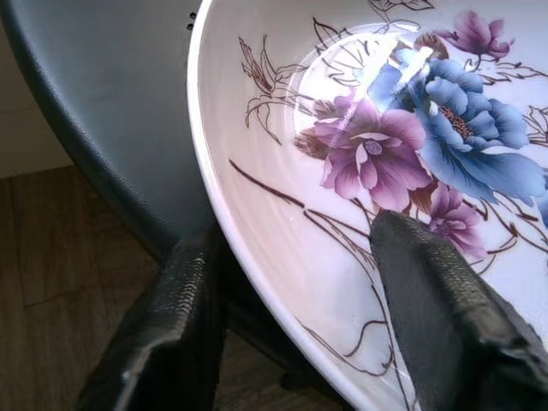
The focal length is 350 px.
Tell me the distance from the viewpoint to the surface at [245, 104].
about 11.9 centimetres
distance from camera to the surface at [486, 167]?
about 13.5 centimetres
The surface at [247, 141] is how far from the camera?
about 11.5 centimetres
